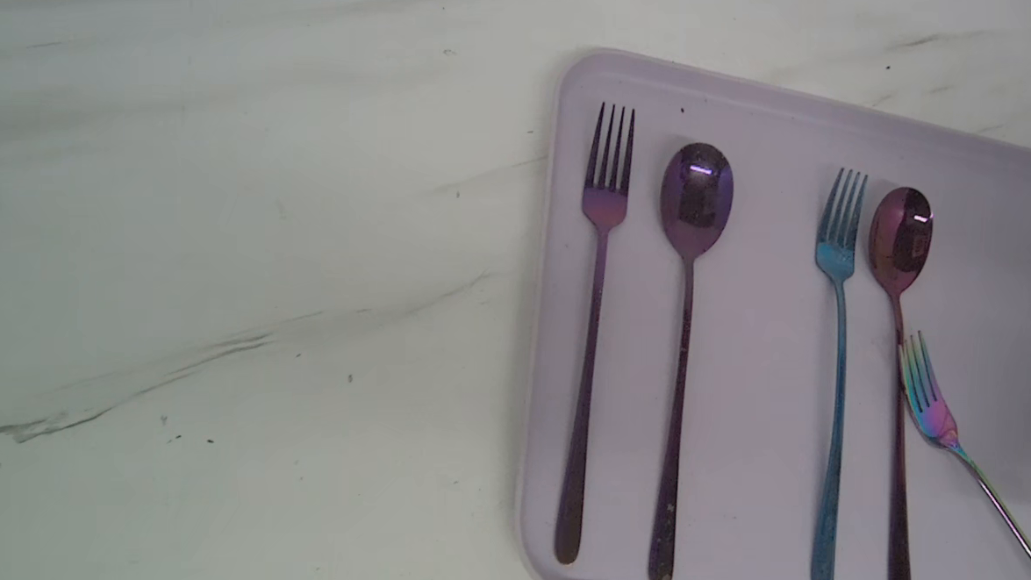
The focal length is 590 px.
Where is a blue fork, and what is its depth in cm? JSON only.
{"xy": [840, 220], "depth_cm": 33.8}
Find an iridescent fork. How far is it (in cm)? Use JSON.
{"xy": [605, 169], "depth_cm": 31.0}
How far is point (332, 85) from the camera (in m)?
0.291
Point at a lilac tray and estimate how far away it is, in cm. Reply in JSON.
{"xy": [1027, 304], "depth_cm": 35.9}
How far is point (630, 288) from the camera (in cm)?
30.0
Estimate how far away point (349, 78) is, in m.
0.294
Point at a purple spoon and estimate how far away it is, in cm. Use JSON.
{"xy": [699, 169], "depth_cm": 30.4}
